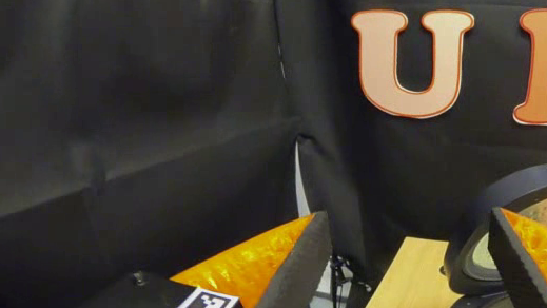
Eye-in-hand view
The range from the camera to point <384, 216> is 106.2 centimetres.
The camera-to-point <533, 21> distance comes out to 52.8 centimetres.
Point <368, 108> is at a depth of 91.2 centimetres.
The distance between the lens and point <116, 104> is 57.6 centimetres.
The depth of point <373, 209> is 108.5 centimetres.
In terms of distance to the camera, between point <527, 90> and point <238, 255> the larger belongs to point <527, 90>.
